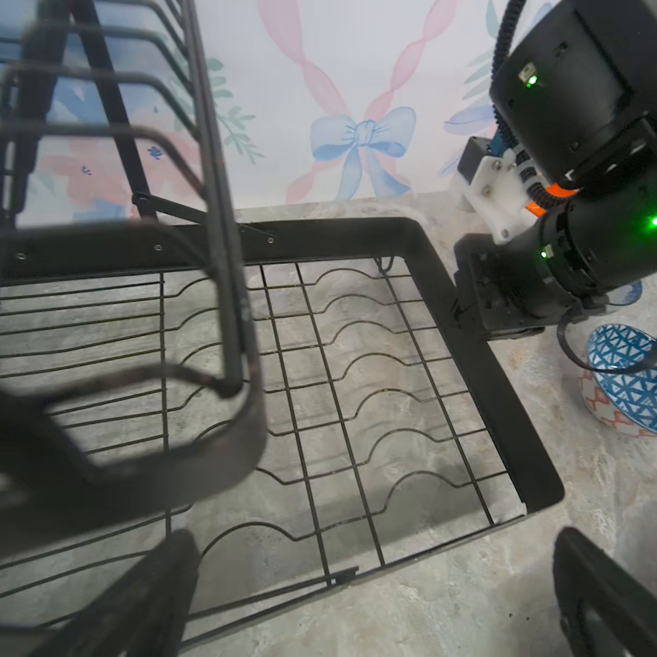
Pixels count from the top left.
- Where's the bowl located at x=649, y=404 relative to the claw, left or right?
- Right.
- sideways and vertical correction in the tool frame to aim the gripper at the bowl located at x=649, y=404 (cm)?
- 29.0 centimeters right, then 14.3 centimeters down.
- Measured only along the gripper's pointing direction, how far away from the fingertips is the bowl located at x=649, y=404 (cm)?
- Approximately 24.9 centimeters.
